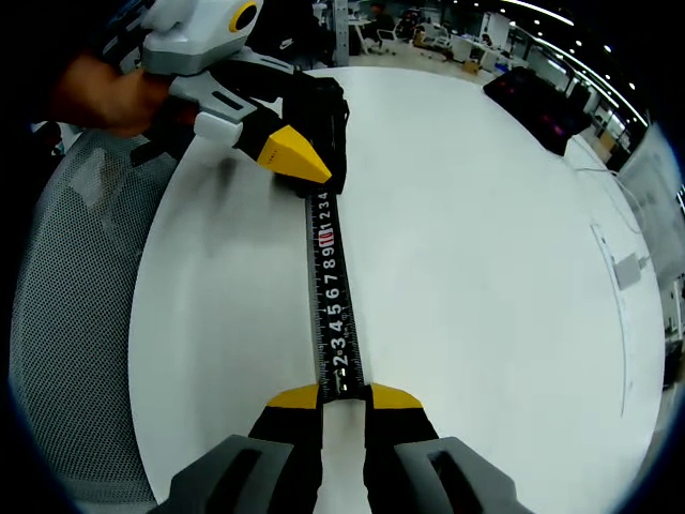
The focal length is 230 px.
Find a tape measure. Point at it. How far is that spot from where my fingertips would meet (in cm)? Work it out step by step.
Where the fingertips would meet: at (351, 376), depth ≈ 12.5 cm
Tape measure: at (340, 375), depth ≈ 10.6 cm
Forward = object depth − fingertip depth = 10.6 − 12.5 = -1.9 cm
Right of the fingertips ≈ -0.6 cm
Down from the fingertips ≈ -1.0 cm
Total distance = √(forward² + right² + down²) = √((-1.9)² + (-0.6)² + (-1.0)²) = 2.2 cm
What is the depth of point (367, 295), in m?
0.146
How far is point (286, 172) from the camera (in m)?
0.141
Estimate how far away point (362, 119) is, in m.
0.224
